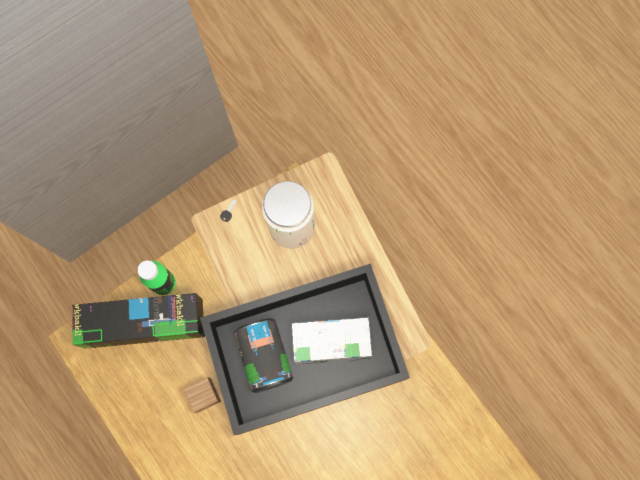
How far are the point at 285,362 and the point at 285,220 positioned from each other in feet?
0.785

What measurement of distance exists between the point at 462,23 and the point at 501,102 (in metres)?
0.268

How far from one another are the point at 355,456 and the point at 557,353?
0.909 metres

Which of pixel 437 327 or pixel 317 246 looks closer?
pixel 317 246

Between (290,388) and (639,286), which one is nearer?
(290,388)

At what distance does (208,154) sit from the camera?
204.2 cm

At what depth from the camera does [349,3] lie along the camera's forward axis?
7.304 feet

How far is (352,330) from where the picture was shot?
1.243 metres

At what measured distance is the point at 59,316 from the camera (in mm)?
2026

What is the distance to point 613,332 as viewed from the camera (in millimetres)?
1992

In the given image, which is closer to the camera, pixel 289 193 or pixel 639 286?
pixel 289 193

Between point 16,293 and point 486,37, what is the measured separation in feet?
4.947

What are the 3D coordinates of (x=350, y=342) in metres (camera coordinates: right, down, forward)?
(0.050, 0.169, 1.238)

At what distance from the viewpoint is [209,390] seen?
1.258 metres

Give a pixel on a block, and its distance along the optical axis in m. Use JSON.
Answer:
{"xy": [202, 395], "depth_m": 1.257}

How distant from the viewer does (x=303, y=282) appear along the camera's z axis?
1.342 m

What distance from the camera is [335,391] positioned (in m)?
1.295

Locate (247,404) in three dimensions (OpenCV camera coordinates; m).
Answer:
(-0.124, 0.282, 1.292)

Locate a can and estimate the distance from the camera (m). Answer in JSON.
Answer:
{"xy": [263, 355], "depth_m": 1.237}
